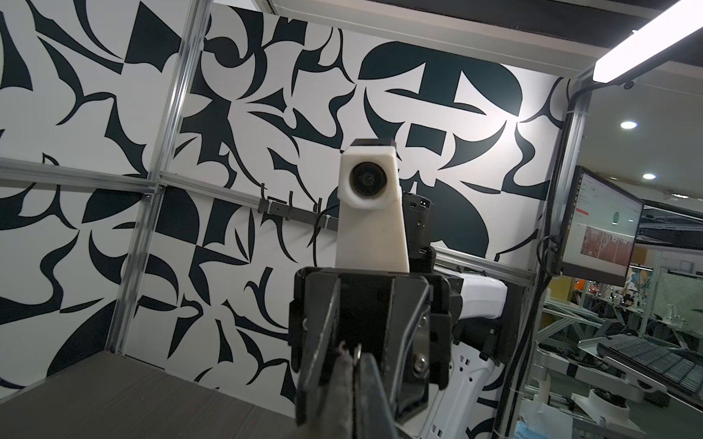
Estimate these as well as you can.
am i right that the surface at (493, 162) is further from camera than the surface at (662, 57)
yep
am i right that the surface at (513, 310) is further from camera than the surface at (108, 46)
nope
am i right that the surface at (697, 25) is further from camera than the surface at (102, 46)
nope
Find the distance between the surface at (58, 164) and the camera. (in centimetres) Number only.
58
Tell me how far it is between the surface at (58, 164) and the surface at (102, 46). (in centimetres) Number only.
24
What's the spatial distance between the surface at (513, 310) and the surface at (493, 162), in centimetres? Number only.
40
